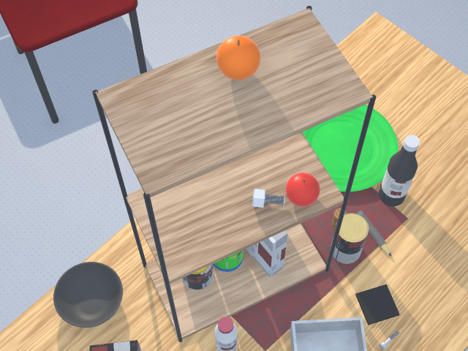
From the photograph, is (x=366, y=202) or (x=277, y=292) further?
(x=366, y=202)

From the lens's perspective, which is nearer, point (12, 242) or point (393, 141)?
point (393, 141)

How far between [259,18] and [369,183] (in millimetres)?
1583

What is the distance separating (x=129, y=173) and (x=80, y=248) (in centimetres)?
33.8

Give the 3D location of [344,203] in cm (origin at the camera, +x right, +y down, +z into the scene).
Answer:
(19.6, 5.0, 134.0)

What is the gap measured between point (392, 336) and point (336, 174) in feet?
1.29

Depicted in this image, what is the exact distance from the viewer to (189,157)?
1013 mm

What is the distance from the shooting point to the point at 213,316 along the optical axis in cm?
156.0

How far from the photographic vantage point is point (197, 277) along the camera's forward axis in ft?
5.00

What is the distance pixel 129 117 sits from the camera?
104.5cm

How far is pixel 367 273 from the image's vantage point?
5.306 ft

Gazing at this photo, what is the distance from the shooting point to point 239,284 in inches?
62.74

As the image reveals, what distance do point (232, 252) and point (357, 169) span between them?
554mm

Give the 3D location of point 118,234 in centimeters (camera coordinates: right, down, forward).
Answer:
(-25.7, 13.1, 166.6)

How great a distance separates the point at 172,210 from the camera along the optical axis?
4.356ft

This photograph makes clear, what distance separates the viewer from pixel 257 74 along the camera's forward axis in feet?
3.54

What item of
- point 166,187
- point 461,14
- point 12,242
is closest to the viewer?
point 166,187
